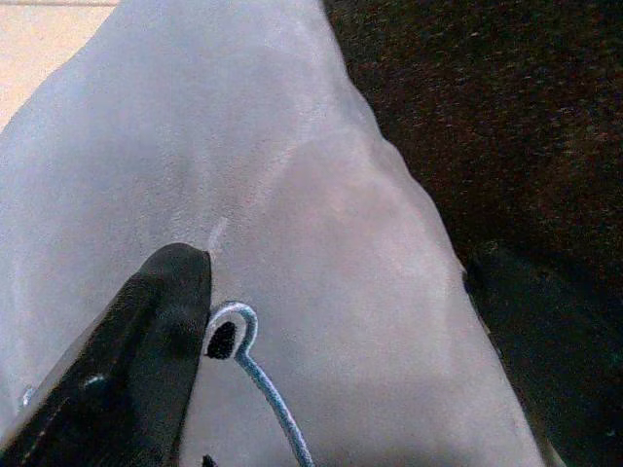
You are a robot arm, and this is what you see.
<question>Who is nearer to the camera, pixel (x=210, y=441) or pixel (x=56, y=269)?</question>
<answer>pixel (x=210, y=441)</answer>
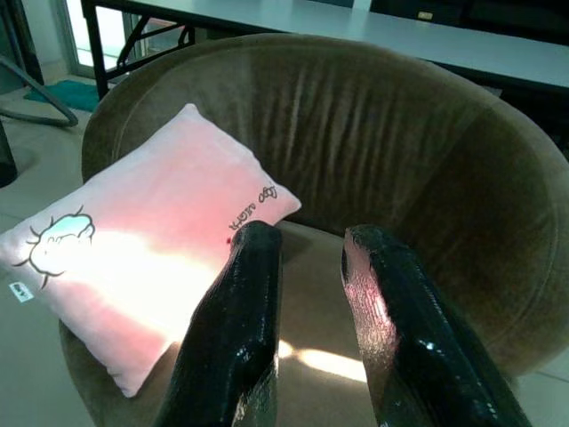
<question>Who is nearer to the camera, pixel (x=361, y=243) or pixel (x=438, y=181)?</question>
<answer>pixel (x=361, y=243)</answer>
